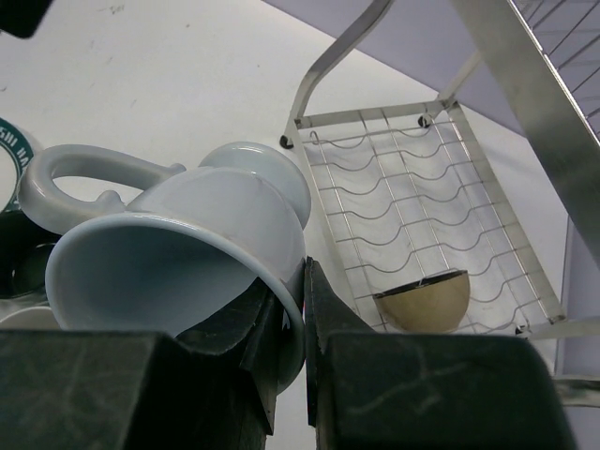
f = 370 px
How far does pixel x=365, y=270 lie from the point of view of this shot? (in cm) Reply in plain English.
From the viewpoint of this photo, pixel x=365, y=270 is 48 cm away.
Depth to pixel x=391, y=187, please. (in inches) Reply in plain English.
Pixel x=391, y=187 has a depth from the camera of 21 in.
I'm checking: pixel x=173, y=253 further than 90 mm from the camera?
Yes
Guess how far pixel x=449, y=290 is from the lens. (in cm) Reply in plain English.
Measured from the camera, pixel x=449, y=290 is 39 cm away.
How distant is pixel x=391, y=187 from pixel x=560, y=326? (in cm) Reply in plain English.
A straight line from pixel x=560, y=326 to pixel x=391, y=187 would be 29 cm long.
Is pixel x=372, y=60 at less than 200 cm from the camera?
Yes
